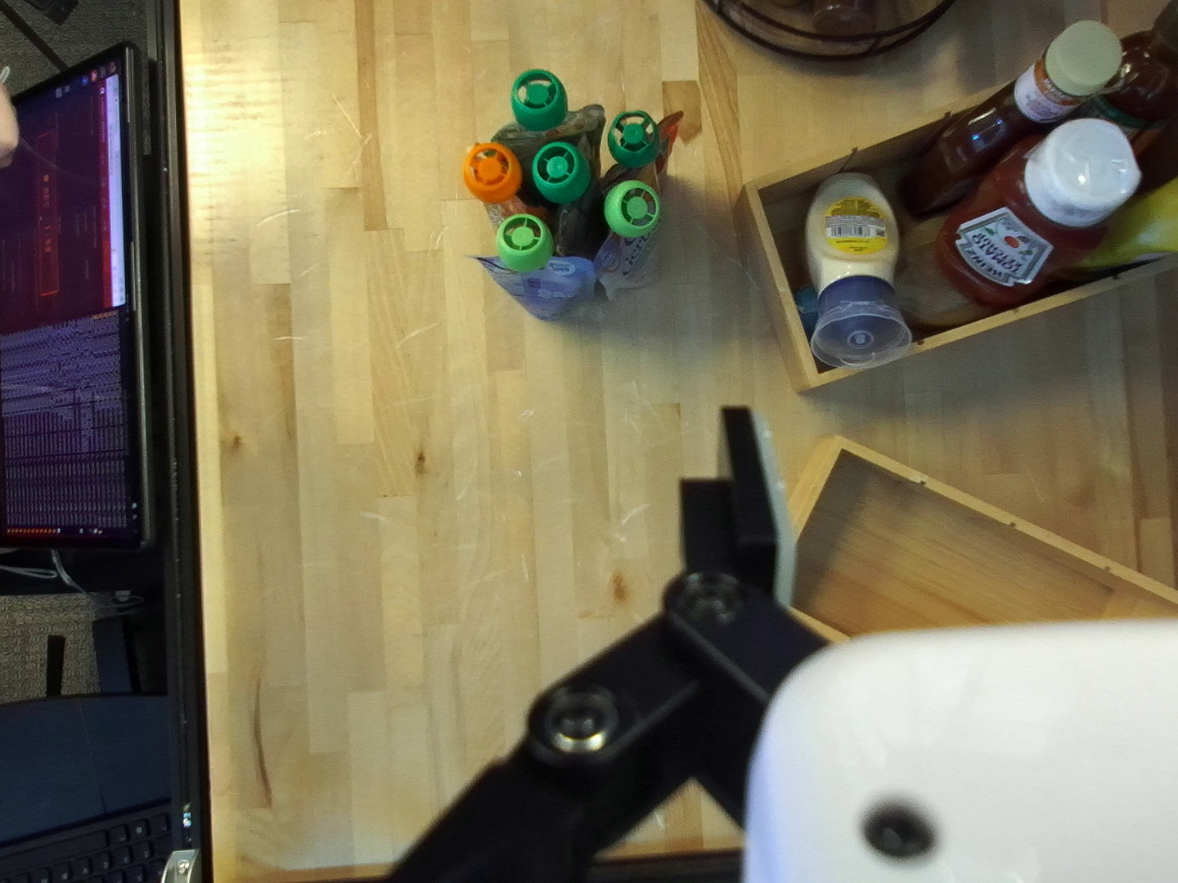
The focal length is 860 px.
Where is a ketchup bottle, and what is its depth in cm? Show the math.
Pixel: (1020, 231)
Edge pixels: (995, 167), (1086, 255)
Apparent size = sqrt((1086 - 995)**2 + (255 - 167)**2) = 127 px
True size ~ 7.2 cm
Distance = focal length * true size / apparent size = 860 * 7.2 / 127 = 48.8 cm
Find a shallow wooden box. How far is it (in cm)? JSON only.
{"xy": [775, 197], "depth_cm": 60.6}
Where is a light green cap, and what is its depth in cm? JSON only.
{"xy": [523, 237], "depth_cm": 48.8}
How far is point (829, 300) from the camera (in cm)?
55.2
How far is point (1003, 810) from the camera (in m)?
0.065
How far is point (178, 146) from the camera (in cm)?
62.6
